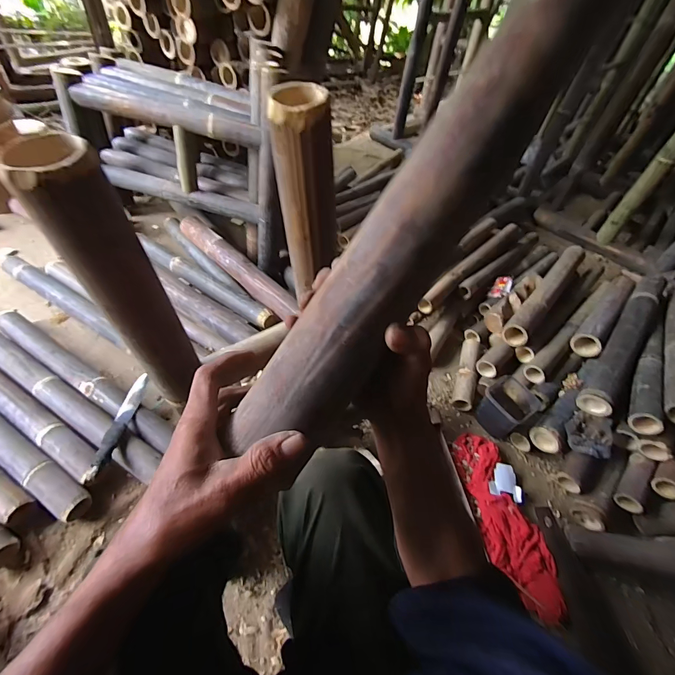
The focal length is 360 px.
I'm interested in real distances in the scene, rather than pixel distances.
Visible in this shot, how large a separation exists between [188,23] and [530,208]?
1424 millimetres

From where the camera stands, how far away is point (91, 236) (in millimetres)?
293

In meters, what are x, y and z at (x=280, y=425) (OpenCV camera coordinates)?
(-0.043, 0.067, 0.275)

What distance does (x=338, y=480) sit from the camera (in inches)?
17.36

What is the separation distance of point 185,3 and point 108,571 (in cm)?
139.2

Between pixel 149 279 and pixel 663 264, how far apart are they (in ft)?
6.035

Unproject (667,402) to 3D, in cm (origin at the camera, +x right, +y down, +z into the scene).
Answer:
(73.3, 14.4, 80.1)

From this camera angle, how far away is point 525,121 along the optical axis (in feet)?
0.942

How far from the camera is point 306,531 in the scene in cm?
43.1

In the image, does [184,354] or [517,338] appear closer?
[184,354]

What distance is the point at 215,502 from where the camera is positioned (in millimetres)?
243

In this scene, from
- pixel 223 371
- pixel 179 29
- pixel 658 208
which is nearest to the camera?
pixel 223 371

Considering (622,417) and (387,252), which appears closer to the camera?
(387,252)

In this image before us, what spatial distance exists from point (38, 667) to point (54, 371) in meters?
0.838

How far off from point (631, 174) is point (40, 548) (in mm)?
2580

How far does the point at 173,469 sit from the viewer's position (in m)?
0.254

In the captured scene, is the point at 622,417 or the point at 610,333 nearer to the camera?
the point at 622,417

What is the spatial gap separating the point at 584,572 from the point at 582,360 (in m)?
0.531

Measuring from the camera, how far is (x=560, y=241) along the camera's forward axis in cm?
155.8

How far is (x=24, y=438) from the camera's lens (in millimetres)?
758

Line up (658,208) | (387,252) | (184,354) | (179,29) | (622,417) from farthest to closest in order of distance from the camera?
1. (658,208)
2. (179,29)
3. (622,417)
4. (184,354)
5. (387,252)

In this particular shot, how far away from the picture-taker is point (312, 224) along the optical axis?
0.416 meters

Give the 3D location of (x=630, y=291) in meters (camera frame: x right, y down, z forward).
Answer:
(0.917, -0.144, 1.128)
